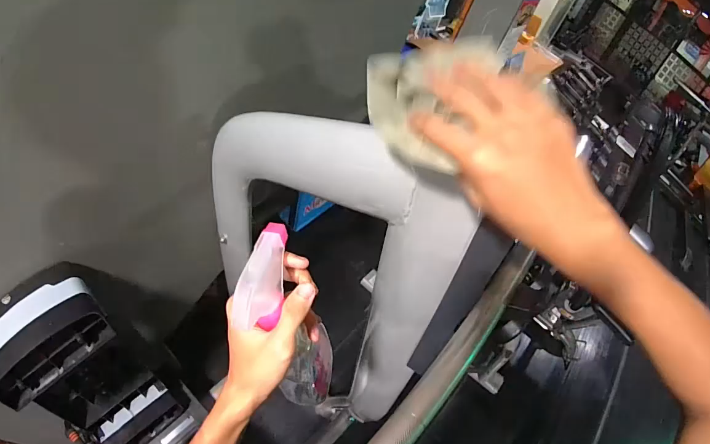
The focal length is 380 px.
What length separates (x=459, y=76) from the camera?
0.236 m

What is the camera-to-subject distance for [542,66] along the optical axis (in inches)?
78.66

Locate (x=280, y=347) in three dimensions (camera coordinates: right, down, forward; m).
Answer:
(-0.058, 0.095, 0.273)

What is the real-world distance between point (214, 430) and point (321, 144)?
33.7 centimetres

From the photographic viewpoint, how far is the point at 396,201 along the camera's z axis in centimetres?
39.6

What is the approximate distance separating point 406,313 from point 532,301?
0.177 metres

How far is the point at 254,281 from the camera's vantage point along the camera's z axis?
0.260 m

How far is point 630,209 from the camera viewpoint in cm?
106.7

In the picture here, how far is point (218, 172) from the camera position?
2.313ft

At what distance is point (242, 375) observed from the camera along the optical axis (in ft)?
0.906

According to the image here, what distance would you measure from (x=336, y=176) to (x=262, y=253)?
0.204 meters

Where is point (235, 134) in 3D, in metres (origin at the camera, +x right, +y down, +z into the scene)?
(-0.205, -0.147, 0.609)

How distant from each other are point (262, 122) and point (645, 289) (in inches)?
20.53

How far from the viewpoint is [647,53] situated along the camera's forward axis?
4.761m

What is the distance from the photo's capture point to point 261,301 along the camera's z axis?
0.266 metres

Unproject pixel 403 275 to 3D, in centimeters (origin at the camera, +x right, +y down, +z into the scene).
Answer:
(6.0, 6.7, 46.7)
